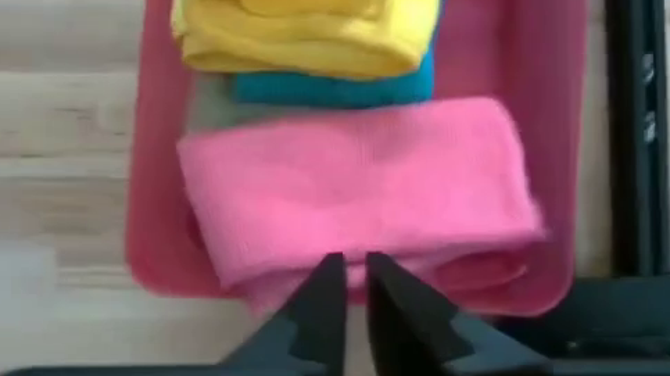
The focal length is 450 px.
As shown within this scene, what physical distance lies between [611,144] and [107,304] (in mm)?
305

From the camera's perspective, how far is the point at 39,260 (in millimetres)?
237

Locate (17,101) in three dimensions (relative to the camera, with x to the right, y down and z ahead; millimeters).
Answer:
(-176, -47, 239)

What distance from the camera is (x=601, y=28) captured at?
0.908ft

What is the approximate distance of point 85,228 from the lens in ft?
0.79

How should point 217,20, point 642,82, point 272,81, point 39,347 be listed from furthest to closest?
point 642,82 → point 39,347 → point 272,81 → point 217,20

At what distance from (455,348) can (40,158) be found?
254mm

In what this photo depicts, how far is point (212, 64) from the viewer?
7.56 inches

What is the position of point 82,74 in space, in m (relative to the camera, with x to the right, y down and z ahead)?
(-0.141, -0.063, 0.244)

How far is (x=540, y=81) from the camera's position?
25.4 centimetres

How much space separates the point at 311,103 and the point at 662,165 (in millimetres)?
203

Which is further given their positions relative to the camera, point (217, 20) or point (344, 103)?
point (344, 103)

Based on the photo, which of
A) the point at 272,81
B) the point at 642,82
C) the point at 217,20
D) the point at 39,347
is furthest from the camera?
the point at 642,82

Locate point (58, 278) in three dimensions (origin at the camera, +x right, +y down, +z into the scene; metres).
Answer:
(-0.151, 0.049, 0.237)

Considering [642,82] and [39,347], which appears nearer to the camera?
[39,347]

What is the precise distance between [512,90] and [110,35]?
23.0cm

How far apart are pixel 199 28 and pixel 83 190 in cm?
12.7

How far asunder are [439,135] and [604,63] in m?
0.15

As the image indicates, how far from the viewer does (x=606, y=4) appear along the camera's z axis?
0.28 meters

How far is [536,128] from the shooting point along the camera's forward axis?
0.25m

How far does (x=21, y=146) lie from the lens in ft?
0.78

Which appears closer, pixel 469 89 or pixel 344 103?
pixel 344 103

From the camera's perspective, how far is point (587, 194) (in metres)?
0.27
